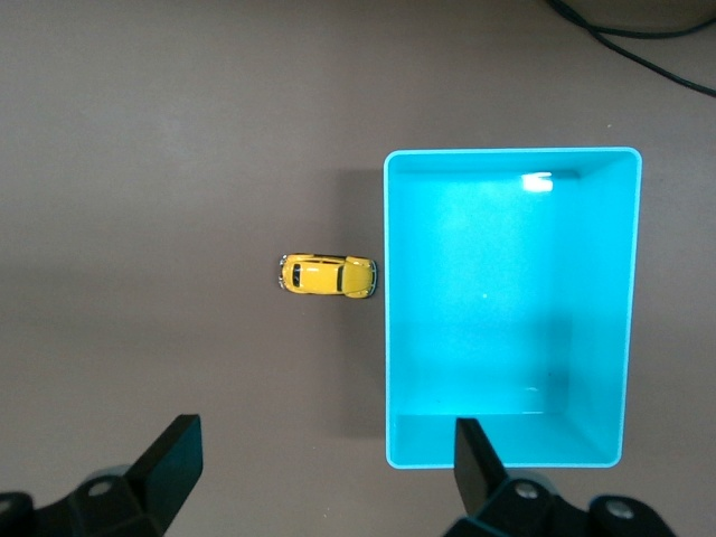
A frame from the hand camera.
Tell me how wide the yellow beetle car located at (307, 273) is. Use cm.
4.4 cm.
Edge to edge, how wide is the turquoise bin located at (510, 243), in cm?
25.6 cm.
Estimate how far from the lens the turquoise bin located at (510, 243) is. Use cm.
51.2 cm.
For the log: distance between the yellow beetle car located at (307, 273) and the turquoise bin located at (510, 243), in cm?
24.2 cm.
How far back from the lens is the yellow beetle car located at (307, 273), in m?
0.490 m.
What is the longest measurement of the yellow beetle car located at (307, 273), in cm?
11.1 cm.
